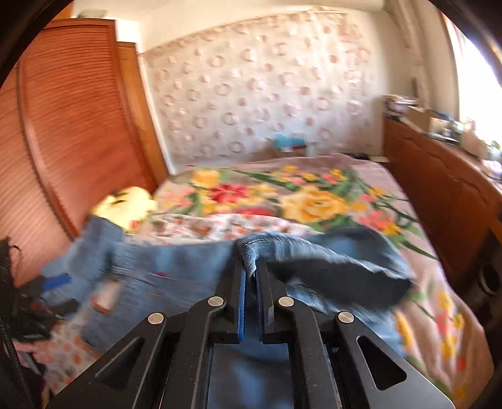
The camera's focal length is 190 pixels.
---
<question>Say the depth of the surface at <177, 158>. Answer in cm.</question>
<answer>208</answer>
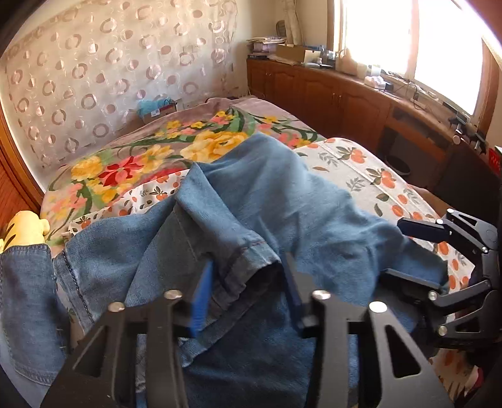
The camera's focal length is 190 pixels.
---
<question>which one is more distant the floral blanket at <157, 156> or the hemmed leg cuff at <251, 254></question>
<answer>floral blanket</answer>
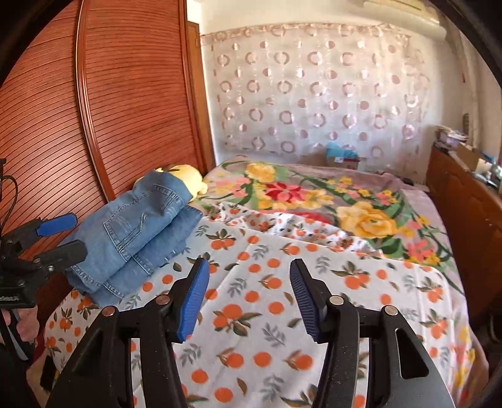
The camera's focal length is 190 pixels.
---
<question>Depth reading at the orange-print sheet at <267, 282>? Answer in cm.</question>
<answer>31</answer>
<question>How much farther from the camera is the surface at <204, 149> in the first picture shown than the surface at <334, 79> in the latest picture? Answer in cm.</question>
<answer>63</answer>
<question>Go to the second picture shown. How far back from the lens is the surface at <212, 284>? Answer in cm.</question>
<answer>10</answer>
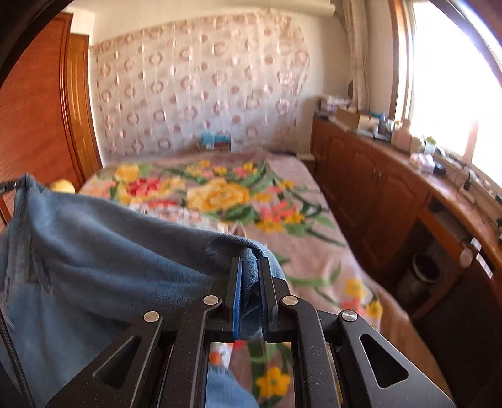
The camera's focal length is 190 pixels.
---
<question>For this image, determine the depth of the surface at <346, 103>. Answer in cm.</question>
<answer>143</answer>
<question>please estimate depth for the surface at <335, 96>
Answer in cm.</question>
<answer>164</answer>
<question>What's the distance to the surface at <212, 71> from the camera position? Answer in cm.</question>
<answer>141</answer>
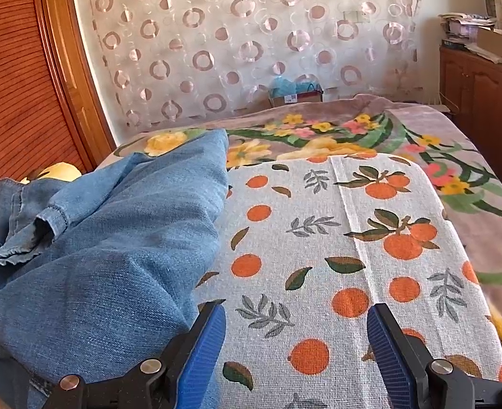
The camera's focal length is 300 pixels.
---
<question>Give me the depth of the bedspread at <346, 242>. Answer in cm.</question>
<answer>18</answer>
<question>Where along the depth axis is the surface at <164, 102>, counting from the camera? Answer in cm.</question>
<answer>195</answer>
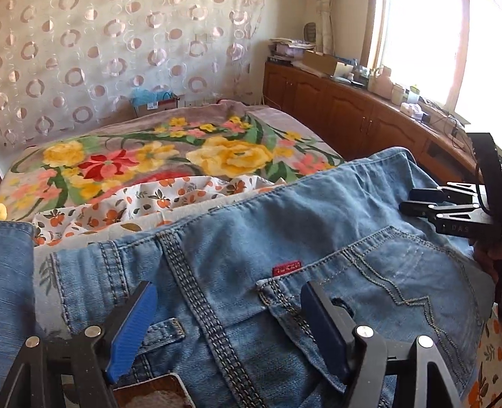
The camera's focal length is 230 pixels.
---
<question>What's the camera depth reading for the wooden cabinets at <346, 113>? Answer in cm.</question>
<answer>131</answer>
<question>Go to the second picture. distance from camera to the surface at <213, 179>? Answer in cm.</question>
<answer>17</answer>
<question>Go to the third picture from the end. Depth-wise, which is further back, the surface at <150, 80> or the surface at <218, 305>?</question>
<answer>surface at <150, 80></answer>
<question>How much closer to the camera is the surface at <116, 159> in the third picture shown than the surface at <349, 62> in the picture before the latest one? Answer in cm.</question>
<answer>104</answer>
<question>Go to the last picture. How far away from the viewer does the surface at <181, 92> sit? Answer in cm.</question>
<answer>157</answer>
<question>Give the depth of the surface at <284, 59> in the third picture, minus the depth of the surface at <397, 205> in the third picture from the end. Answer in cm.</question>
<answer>51</answer>
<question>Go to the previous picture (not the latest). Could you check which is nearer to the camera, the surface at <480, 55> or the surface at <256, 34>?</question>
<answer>surface at <480, 55></answer>
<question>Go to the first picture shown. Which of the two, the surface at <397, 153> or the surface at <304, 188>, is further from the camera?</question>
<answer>surface at <397, 153></answer>
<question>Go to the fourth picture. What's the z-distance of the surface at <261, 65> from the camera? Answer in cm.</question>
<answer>142</answer>
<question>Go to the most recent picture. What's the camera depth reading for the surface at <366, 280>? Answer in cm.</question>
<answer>14</answer>
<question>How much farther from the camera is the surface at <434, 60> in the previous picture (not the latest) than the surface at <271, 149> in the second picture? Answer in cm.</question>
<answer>133</answer>
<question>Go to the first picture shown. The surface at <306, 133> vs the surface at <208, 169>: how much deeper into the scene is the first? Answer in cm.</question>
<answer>42</answer>
